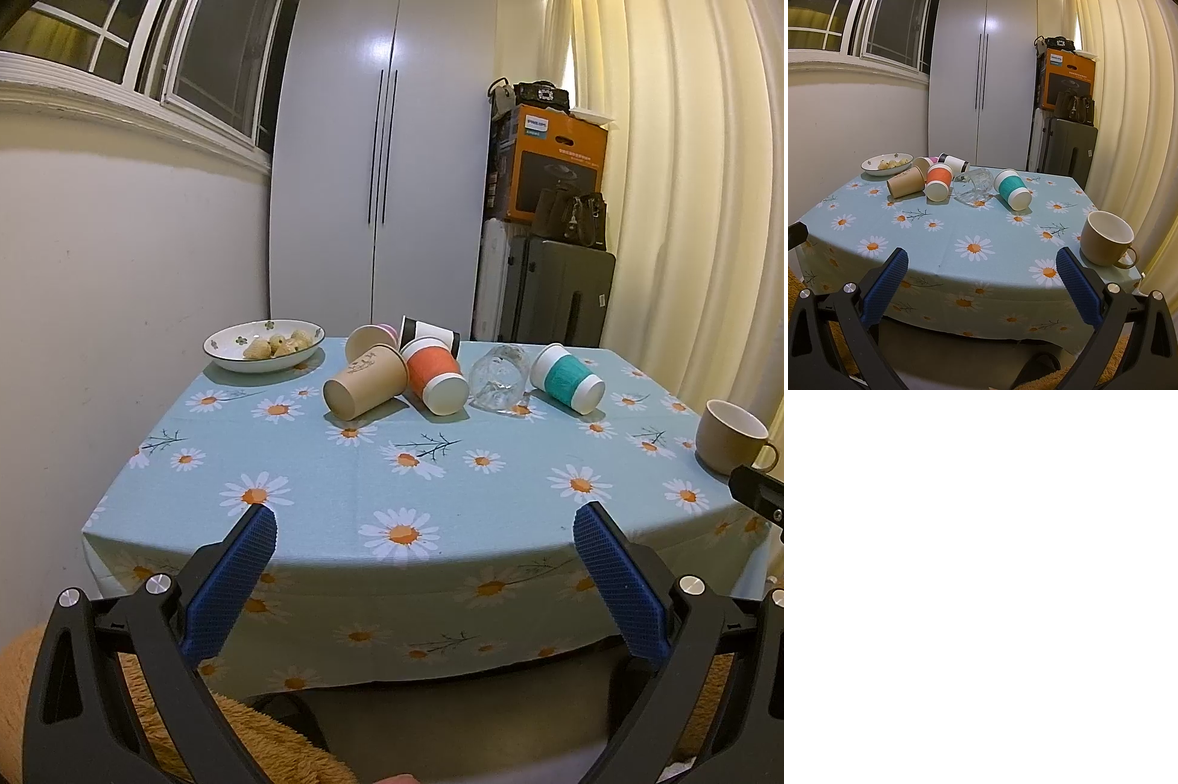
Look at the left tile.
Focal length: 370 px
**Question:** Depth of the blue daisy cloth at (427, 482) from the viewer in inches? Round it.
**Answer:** It's 13in away.

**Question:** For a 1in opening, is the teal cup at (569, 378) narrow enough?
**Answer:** Nope

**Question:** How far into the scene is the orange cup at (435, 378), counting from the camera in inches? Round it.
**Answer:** I'd estimate 17in.

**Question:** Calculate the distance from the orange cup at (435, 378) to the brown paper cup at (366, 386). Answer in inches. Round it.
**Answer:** Close to 3in.

